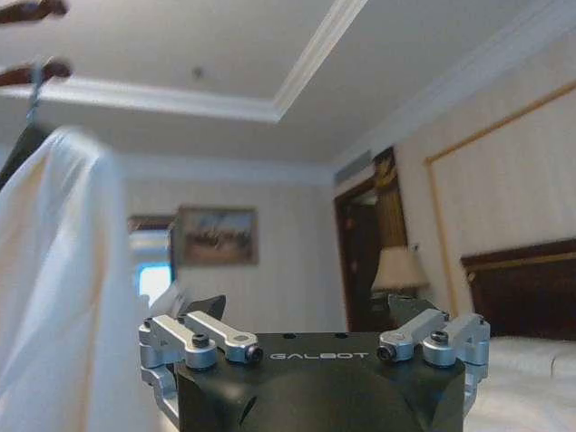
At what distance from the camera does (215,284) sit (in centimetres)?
354.0

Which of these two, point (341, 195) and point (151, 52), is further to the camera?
point (341, 195)

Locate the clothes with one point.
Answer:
(62, 298)

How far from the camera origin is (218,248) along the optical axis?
11.912 feet

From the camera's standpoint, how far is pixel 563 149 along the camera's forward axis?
1900mm

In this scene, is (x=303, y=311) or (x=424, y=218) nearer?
(x=424, y=218)

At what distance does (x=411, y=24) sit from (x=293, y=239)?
2.424m

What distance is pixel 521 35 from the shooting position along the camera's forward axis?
6.982ft

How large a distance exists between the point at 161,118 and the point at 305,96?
1.162m

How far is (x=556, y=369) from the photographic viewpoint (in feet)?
4.981

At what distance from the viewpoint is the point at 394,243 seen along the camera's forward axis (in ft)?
10.421

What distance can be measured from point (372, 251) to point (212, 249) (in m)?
1.684

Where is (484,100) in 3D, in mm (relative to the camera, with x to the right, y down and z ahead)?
(1301, -767, 2350)

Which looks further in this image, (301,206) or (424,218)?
(301,206)

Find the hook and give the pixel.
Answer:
(34, 93)

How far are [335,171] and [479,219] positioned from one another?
2031mm

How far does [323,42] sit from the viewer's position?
2.275 metres

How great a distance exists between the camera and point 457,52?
2395mm

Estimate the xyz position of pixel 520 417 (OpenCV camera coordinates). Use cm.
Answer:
(66.4, 57.9, 100.5)
